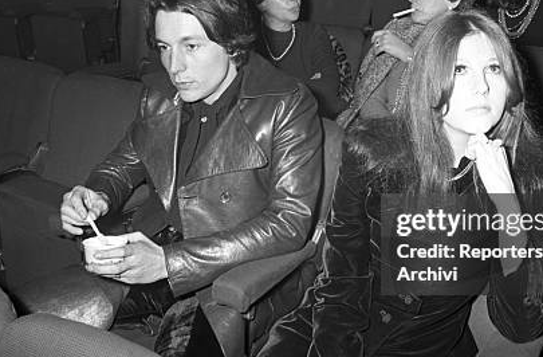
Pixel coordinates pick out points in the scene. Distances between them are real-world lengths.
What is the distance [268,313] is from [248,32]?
64 centimetres

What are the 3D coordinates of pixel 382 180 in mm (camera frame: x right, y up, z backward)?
(202, -4, -1315)

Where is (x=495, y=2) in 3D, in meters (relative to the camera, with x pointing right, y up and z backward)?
(0.88, 0.69, -2.81)

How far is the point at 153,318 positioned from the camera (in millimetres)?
1725

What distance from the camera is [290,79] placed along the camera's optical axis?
1.72 metres

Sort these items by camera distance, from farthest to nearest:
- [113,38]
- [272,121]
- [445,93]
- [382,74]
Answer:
[113,38] → [382,74] → [272,121] → [445,93]

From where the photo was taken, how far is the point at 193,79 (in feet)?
5.43

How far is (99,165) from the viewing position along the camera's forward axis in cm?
190

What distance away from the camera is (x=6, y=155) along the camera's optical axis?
7.74 feet

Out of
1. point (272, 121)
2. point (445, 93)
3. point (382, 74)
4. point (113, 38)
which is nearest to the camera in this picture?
point (445, 93)

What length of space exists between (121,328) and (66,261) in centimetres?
54

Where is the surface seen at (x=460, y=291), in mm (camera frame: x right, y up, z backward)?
(348, -209, -1334)

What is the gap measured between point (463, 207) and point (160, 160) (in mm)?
770

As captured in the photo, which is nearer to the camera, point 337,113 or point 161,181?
point 161,181

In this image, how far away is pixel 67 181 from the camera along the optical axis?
2313 mm

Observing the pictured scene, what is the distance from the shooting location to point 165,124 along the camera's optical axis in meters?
1.78

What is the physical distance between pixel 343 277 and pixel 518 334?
1.05ft

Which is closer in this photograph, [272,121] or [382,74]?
[272,121]

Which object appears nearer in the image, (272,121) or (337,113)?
(272,121)

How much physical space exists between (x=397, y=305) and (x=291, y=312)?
352 millimetres

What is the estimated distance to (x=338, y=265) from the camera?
135 cm

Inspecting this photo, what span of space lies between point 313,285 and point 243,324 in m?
0.17

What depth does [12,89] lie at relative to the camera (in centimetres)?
253
